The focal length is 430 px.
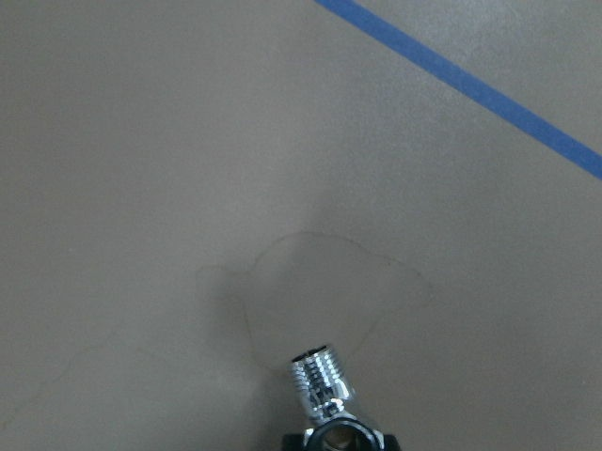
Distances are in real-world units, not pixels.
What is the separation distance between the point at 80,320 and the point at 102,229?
4.3 cm

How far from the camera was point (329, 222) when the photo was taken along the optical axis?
0.203 metres

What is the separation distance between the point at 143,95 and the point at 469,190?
0.161 m

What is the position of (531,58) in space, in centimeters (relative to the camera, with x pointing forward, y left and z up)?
(20.9, -11.2, 8.0)

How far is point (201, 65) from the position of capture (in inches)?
8.13

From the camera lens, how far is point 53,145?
0.203 metres

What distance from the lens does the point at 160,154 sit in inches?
8.01

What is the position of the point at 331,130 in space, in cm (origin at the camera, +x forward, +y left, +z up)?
(20.6, -1.4, 4.5)

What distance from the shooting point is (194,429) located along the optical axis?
19.5 cm

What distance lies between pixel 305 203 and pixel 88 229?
10.1cm

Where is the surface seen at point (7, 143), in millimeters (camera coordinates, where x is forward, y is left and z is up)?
(202, 137, 38)

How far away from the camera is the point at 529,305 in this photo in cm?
20.2

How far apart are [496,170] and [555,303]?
0.068m

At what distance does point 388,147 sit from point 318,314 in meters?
0.085

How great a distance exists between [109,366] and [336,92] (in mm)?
165

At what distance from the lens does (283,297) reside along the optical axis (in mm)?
200

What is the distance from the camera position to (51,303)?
198 mm

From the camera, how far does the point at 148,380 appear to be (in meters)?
0.196
